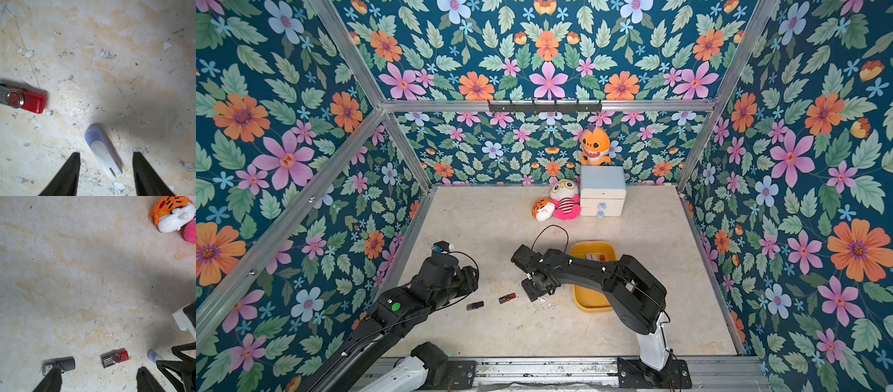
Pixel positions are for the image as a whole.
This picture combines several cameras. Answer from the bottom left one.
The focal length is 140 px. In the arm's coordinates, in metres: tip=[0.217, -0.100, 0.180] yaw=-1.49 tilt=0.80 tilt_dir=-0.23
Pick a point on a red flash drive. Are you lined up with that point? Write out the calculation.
Red flash drive: pixel (115, 359)
Where the gripper would land if lowered vertically: (74, 351)
Gap right in the image ≈ 0.077 m
Gap up in the image ≈ -0.015 m
Image right, in the arm's axes = (cos(yaw), sin(yaw)) = (cos(-1.49), sin(-1.49)) = (0.081, -0.997)
Image up, in the arm's axes = (-sin(yaw), cos(yaw)) = (0.997, 0.081)
Move = gap right × image right + gap up × image up = 0.077 × (0.081, -0.997) + (-0.015) × (0.997, 0.081) = (-0.009, -0.078) m
Goal = tip + move = (0.217, -0.100) + (-0.009, -0.078) = (0.208, -0.178) m
Length of the move = √((-0.009)² + (-0.078)²) = 0.079 m
Lined up (within 0.02 m)? 0.079 ≥ 0.02, so no
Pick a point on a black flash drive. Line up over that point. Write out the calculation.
Black flash drive: pixel (63, 364)
Where the gripper would land if lowered vertically: (74, 351)
Gap right in the image ≈ -0.019 m
Gap up in the image ≈ -0.020 m
Image right, in the arm's axes = (cos(yaw), sin(yaw)) = (cos(-1.49), sin(-1.49)) = (0.081, -0.997)
Image up, in the arm's axes = (-sin(yaw), cos(yaw)) = (0.997, 0.081)
Move = gap right × image right + gap up × image up = -0.019 × (0.081, -0.997) + (-0.020) × (0.997, 0.081) = (-0.021, 0.017) m
Goal = tip + move = (0.217, -0.100) + (-0.021, 0.017) = (0.196, -0.083) m
Length of the move = √((-0.021)² + 0.017²) = 0.027 m
Lined up before the move (within 0.02 m)? 0.027 ≥ 0.02, so no
